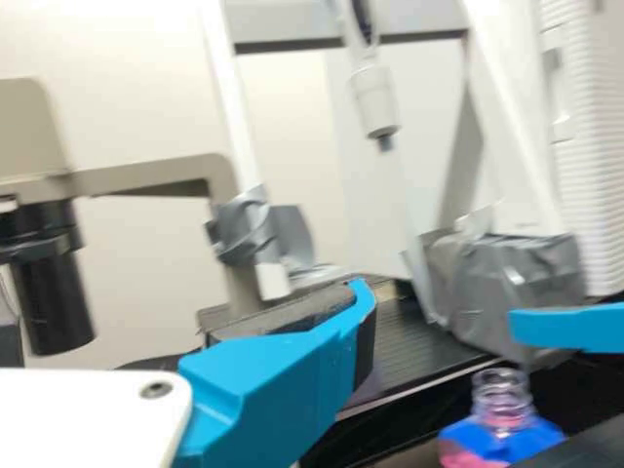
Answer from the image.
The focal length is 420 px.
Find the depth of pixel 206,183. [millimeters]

Roughly 340 millimeters from the viewpoint.

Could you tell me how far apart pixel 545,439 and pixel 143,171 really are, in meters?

They're about 0.346 meters apart.

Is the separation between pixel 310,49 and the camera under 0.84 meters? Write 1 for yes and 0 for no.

1

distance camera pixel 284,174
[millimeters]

It's about 1159 millimeters away.

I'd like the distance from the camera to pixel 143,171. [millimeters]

Estimated at 323 millimeters.

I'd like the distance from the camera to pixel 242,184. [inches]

Estimated at 13.5 inches.

